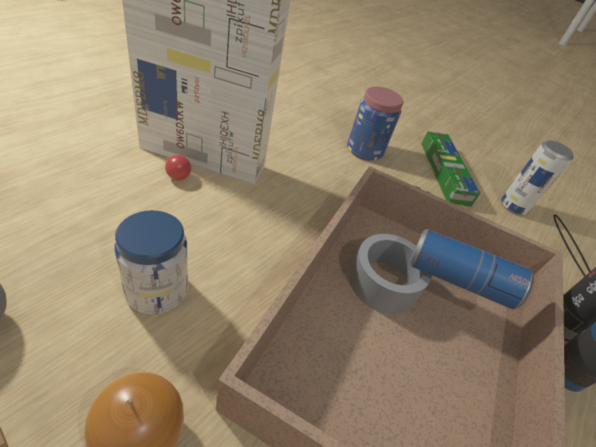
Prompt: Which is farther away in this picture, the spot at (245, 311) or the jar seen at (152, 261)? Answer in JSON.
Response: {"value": "spot at (245, 311)"}

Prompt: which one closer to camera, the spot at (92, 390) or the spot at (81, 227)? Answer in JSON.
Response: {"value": "spot at (92, 390)"}

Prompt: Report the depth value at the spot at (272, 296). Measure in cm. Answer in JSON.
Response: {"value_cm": 50.4}

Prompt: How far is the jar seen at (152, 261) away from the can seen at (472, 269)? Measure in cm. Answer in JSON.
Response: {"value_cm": 35.9}

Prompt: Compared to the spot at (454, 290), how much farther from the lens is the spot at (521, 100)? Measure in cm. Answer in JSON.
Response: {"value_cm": 56.3}

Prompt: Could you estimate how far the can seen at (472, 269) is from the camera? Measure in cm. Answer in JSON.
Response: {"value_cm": 46.3}

